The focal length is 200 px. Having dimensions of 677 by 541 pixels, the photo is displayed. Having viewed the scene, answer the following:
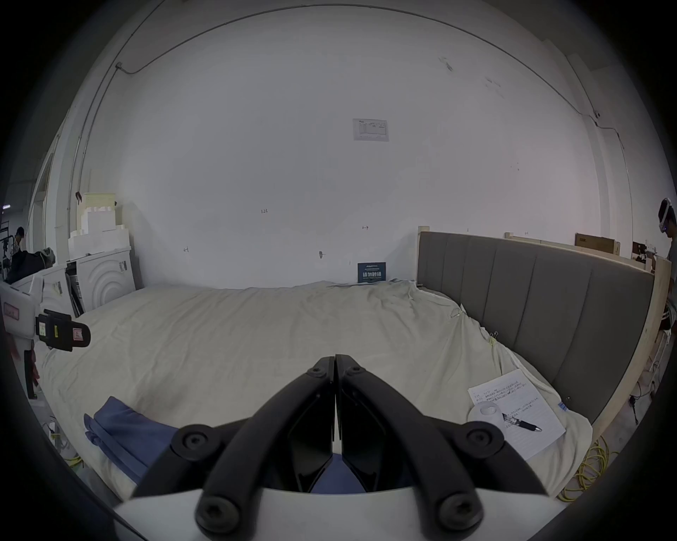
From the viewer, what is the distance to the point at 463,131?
1.030 m

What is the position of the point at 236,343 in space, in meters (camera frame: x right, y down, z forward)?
(-0.317, 0.224, 0.542)

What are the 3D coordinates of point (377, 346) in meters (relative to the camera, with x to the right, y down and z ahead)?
(0.107, 0.210, 0.529)

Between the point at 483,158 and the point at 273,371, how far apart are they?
1754 mm

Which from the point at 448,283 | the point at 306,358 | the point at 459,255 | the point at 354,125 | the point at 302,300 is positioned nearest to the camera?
the point at 306,358

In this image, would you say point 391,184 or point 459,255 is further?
point 391,184

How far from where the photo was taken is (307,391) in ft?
0.227

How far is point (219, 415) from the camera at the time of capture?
287 millimetres

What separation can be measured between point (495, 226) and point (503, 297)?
1.122m

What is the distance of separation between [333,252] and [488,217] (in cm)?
117.3

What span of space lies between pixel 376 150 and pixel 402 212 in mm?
420

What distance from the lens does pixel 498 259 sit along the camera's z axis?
0.461 metres

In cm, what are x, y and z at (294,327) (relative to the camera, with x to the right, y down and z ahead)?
(-15.0, 19.2, 65.7)

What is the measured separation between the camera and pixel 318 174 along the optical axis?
1.099 m

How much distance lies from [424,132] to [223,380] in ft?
5.220

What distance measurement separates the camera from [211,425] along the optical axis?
0.258 m

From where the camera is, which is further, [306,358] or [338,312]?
[338,312]

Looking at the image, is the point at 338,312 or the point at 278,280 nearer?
the point at 338,312

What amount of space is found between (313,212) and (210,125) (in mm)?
1033

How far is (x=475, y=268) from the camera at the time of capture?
577 mm

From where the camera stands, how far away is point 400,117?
1.019 m

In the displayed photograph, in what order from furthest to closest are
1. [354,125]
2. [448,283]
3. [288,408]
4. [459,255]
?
[354,125]
[448,283]
[459,255]
[288,408]

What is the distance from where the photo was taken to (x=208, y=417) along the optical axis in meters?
0.274
